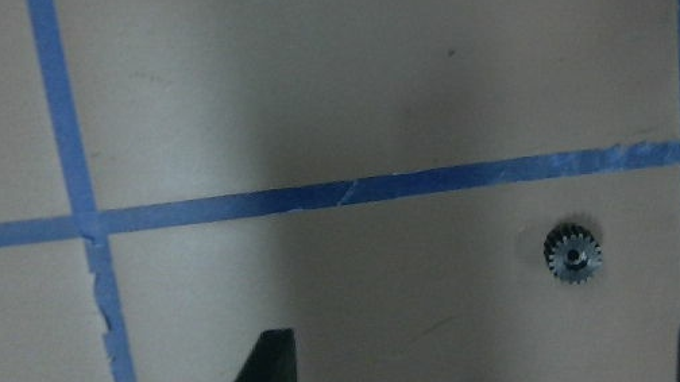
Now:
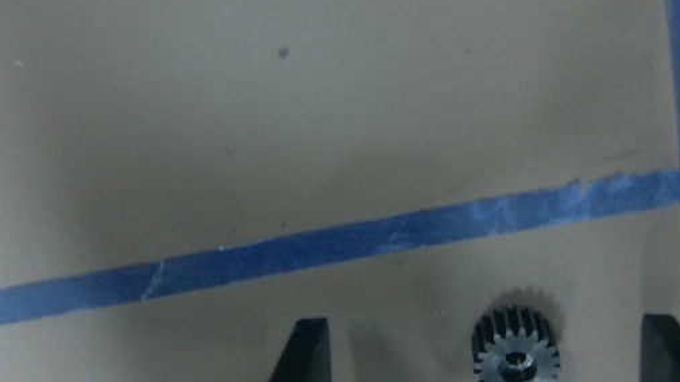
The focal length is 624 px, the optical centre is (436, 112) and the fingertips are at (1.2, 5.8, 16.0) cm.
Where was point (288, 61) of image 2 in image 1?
[453, 58]
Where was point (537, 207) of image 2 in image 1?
[592, 160]
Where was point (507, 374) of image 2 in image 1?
[568, 265]
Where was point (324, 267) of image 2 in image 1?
[457, 191]
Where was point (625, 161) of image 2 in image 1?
[648, 134]
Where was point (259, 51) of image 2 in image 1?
[435, 51]
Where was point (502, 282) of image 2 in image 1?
[567, 208]
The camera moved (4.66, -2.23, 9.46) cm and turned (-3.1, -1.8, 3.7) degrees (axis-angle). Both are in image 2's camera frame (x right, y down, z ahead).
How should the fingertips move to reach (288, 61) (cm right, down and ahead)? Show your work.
In image 1: (453, 58)
Lens distortion: small
Without the rotation = (453, 58) rotated by (3.1, 1.8, -3.7) degrees = (468, 22)
Shift in x = 468 - 288 = 180 px
Pixels from centre = 468 - 436 = 32 px
Depth = (focal length · move right - pixels from centre · move ahead) / shift = (624 · 4.66 - 32 · 9.46) / 180 = (2907.84 - 302.72) / 180 = 2605.12 / 180 = 14.5 cm
Right of the camera = (x - centre x) · depth / focal length = (288 - 436) · 14.5 / 624 = -3.4 cm
Down from the camera = (y - centre y) · depth / focal length = (61 - 112) · 14.5 / 624 = -1.2 cm
Offset = (right, down, depth) - fingertips = (-3.4, -1.2, 14.5) - (1.2, 5.8, 16.0) = (-4.6, -7.0, -1.5) cm
If I closed now, would that point be between the fingertips? no
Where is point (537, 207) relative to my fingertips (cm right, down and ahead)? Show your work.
In image 1: (592, 160)
Lens distortion: small
Without the rotation = (592, 160) rotated by (3.1, 1.8, -3.7) degrees = (614, 116)
Shift in y = 116 - 207 = -91 px
Pixels from centre = 116 - 112 = 4 px
Depth = (focal length · move down - pixels from centre · move ahead) / shift = (624 · (-2.23) - 4 · 9.46) / (-91) = (-1391.52 - 37.84) / (-91) = -1429.36 / (-91) = 15.7 cm
Right of the camera = (x - centre x) · depth / focal length = (537 - 436) · 15.7 / 624 = 2.5 cm
Down from the camera = (y - centre y) · depth / focal length = (207 - 112) · 15.7 / 624 = 2.4 cm
Offset = (right, down, depth) - fingertips = (2.5, 2.4, 15.7) - (1.2, 5.8, 16.0) = (1.3, -3.4, -0.3) cm
If I closed now, would that point be between the fingertips? no
